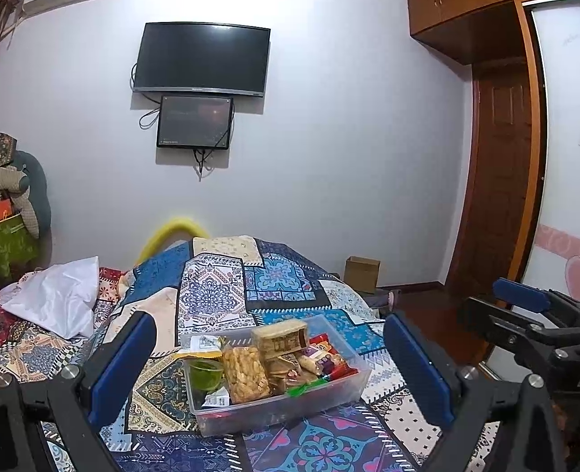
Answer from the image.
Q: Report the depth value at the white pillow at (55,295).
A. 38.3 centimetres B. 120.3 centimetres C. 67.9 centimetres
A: C.
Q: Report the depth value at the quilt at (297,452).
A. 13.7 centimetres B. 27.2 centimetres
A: B.
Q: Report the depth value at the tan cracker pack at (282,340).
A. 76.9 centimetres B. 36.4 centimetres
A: B.
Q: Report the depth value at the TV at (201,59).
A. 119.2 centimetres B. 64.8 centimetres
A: A.
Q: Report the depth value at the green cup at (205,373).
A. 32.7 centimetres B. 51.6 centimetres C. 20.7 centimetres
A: A.
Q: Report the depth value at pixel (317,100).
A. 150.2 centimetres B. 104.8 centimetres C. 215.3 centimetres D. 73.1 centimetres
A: A.
